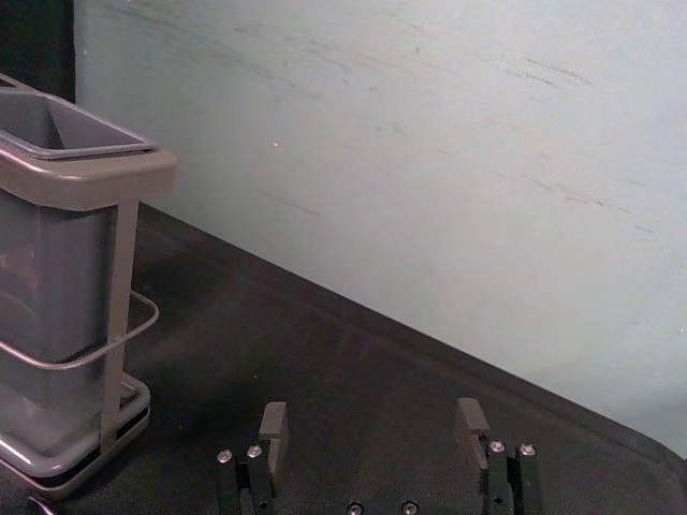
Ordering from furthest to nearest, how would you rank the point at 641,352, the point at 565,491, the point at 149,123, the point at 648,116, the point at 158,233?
the point at 149,123, the point at 641,352, the point at 648,116, the point at 158,233, the point at 565,491

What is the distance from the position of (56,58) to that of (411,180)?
0.66 meters

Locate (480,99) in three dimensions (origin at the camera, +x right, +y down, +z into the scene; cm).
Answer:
(19.8, -23.0, 60.6)

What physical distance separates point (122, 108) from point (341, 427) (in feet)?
2.43

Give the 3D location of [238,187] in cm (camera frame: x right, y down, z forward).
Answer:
(-19.2, -13.2, 78.0)

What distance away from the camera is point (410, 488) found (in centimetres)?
33.6

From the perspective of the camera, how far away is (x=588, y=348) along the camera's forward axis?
68.6cm

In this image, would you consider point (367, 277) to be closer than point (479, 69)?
No

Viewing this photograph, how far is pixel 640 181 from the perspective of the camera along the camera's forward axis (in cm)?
57.9

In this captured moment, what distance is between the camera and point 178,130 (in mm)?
776

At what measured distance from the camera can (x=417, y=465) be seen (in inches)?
13.92

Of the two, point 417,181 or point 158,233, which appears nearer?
point 158,233

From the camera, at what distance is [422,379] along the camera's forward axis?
0.43 m

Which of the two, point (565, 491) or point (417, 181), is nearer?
point (565, 491)

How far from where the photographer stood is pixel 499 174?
0.63m

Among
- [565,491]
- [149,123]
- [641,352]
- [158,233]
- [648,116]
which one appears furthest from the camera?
[149,123]

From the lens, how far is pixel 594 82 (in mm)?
555

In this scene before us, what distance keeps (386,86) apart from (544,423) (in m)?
0.50

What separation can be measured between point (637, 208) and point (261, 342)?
0.55 m

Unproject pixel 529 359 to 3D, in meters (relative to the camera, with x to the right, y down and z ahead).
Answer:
(0.322, 0.175, 0.726)

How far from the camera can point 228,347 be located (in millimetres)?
389

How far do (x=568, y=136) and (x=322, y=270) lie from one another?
451 mm

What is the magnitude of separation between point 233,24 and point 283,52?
0.10m
